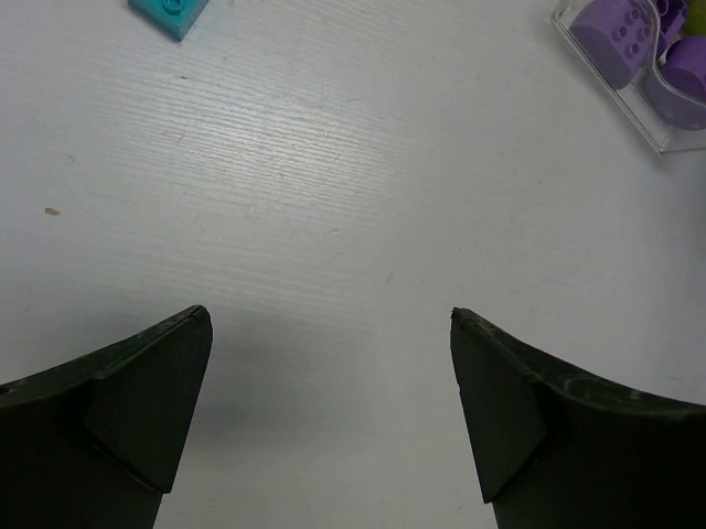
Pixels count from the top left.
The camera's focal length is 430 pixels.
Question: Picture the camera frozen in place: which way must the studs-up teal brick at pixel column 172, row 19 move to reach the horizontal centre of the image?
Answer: right

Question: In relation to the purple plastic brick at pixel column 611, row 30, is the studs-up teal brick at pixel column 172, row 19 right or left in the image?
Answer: left

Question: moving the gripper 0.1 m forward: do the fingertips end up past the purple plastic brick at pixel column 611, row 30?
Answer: No.

